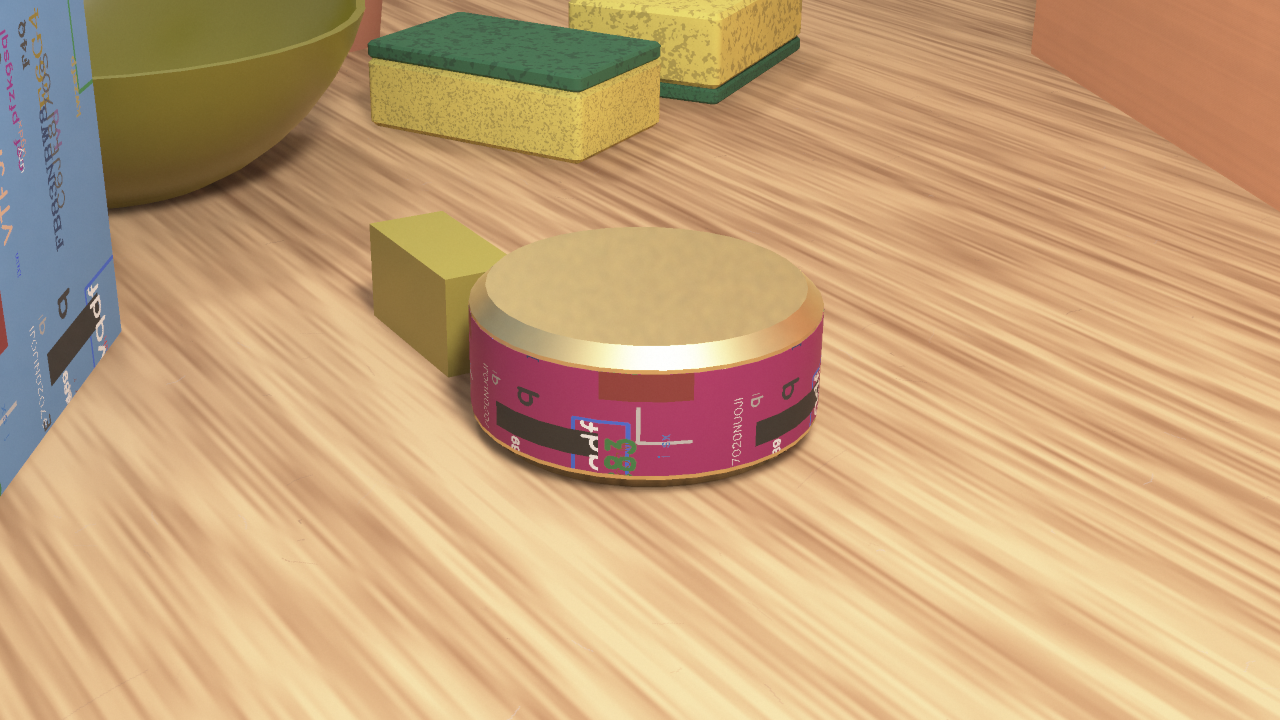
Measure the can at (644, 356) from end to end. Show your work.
Physical size ≈ 8.2 cm
Edge pixels: (470, 356), (820, 356)
Size in the image = 820 − 470 = 350 px
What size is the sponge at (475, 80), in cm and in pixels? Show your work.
Physical size ≈ 10.8 cm
Edge pixels: (369, 64), (658, 108)
Size in the image = √((658 − 369)² + (108 − 64)²) = 292 px
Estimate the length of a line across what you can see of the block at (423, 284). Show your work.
Physical size ≈ 3.8 cm
Edge pixels: (406, 341), (445, 214)
Size in the image = √((445 − 406)² + (341 − 214)²) = 133 px
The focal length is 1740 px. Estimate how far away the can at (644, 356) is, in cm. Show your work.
Distance from the camera = focal length × physical size ÷ size in the image = 1740 × 8.2 ÷ 350 = 40.8 cm
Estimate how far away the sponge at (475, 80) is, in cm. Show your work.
Distance from the camera = focal length × physical size ÷ size in the image = 1740 × 10.8 ÷ 292 = 64.4 cm
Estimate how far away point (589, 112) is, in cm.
60.8
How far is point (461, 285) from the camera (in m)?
0.44
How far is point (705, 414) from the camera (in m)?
0.39
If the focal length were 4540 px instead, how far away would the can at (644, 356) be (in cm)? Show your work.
Distance from the camera = focal length × physical size ÷ size in the image = 4540 × 8.2 ÷ 350 = 106.4 cm
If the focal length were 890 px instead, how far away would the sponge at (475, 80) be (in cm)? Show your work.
Distance from the camera = focal length × physical size ÷ size in the image = 890 × 10.8 ÷ 292 = 32.9 cm
